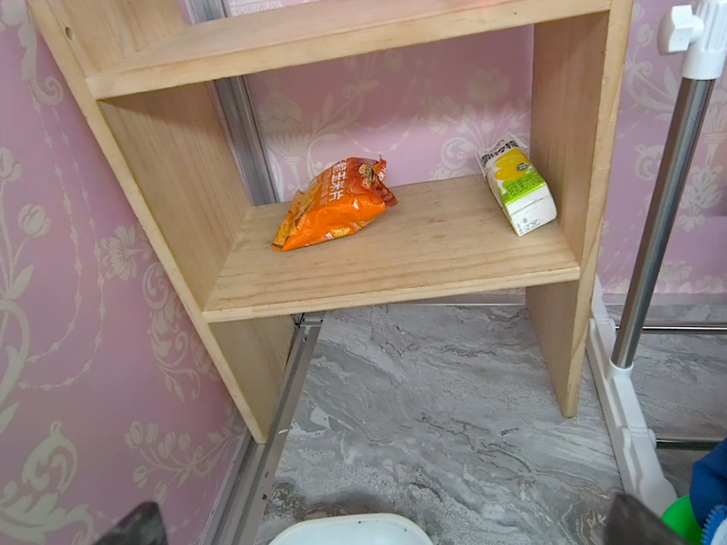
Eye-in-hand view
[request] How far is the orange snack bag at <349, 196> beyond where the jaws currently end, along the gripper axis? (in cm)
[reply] 39.4 cm
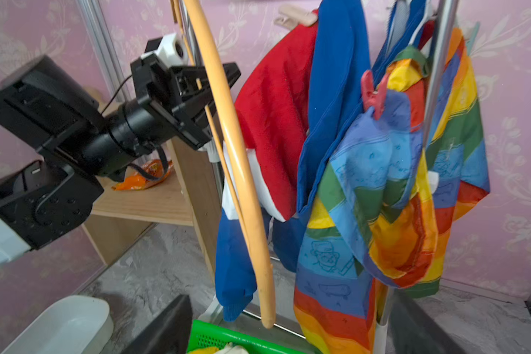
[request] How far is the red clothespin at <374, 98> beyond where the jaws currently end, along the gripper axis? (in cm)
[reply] 17.9 cm
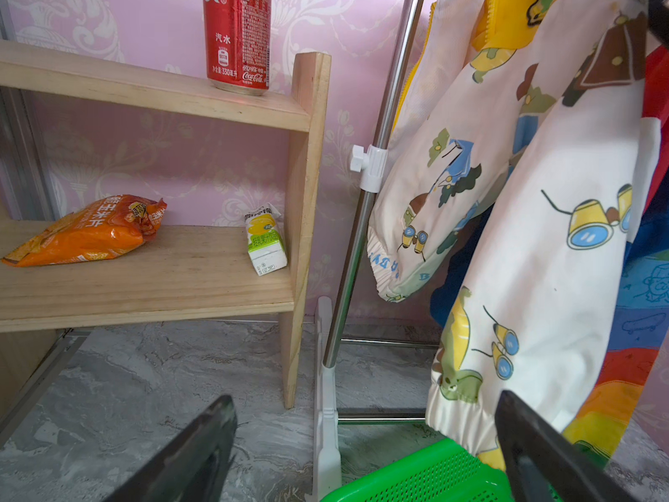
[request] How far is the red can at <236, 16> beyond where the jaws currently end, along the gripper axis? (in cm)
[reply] 28.0 cm
